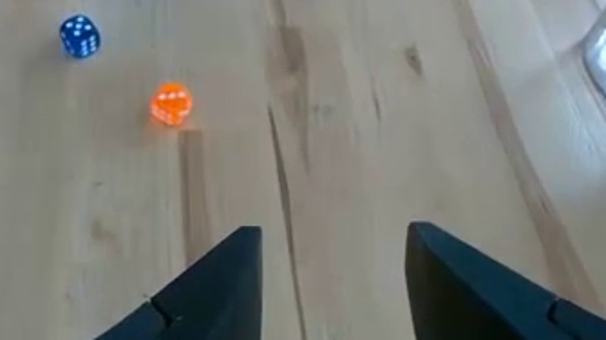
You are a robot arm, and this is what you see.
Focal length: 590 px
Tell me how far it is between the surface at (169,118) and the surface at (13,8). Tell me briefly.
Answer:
Around 9.9 cm, point to point.
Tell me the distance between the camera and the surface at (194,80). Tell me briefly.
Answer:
28.3 cm from the camera.
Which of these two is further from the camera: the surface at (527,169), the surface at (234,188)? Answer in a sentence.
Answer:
The surface at (527,169) is more distant.
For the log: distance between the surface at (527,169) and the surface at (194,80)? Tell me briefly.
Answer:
approx 17.2 cm
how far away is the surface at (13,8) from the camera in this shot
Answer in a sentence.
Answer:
I'd estimate 28.1 cm.
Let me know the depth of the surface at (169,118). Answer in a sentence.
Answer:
I'd estimate 26.3 cm.
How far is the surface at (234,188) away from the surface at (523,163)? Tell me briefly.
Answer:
Somewhere around 14.9 cm.
